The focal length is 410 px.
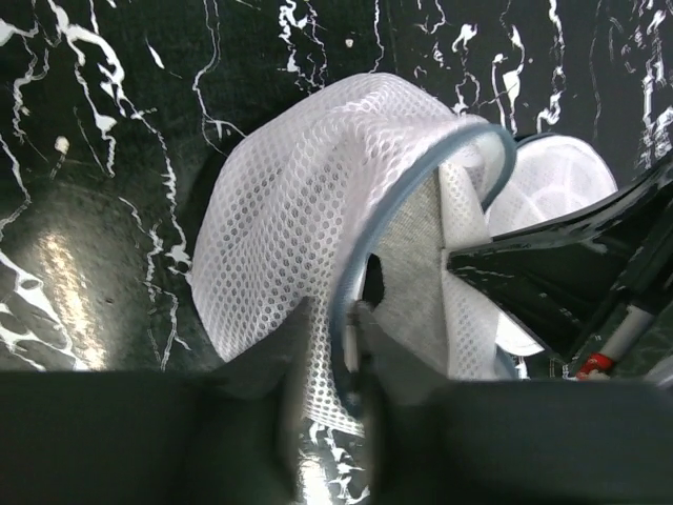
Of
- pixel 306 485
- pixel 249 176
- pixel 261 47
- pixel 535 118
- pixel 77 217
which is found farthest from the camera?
pixel 535 118

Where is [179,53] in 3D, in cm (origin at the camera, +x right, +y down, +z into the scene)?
(-7.7, -9.8, 19.6)

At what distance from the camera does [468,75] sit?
10.28 inches

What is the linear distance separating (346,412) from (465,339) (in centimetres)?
9.4

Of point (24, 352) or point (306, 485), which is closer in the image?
point (24, 352)

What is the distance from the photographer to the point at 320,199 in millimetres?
137

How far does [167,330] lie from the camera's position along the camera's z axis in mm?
214

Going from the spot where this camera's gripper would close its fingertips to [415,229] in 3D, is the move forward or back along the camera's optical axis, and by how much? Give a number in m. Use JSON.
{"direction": "forward", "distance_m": 0.070}

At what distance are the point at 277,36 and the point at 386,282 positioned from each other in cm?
14.2

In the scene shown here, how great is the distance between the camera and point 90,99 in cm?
18.5

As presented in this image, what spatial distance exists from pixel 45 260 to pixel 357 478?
0.744ft

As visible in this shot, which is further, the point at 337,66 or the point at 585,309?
the point at 337,66

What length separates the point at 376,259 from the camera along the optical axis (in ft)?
0.72

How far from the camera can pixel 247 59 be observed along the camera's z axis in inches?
8.22

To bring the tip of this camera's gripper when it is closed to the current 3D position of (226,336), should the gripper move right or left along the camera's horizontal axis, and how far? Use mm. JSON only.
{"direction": "left", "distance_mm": 44}

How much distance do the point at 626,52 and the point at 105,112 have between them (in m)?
0.36

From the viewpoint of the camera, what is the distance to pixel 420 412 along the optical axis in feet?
0.14

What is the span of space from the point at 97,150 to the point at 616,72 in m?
0.36

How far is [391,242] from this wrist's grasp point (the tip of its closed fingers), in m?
0.08

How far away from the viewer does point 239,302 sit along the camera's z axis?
16.0 centimetres

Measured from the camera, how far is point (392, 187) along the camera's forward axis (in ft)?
0.39

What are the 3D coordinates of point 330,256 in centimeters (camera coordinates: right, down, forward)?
(-0.2, 0.0, 13.3)

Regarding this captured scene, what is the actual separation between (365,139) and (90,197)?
140mm

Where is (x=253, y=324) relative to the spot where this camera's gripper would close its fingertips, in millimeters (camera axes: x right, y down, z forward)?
(-30, 7, 7)

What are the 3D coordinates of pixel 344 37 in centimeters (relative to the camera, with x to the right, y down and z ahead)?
(0.4, -12.2, 22.6)

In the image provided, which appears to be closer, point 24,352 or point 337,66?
point 24,352

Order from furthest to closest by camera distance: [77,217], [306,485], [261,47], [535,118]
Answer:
1. [535,118]
2. [306,485]
3. [261,47]
4. [77,217]
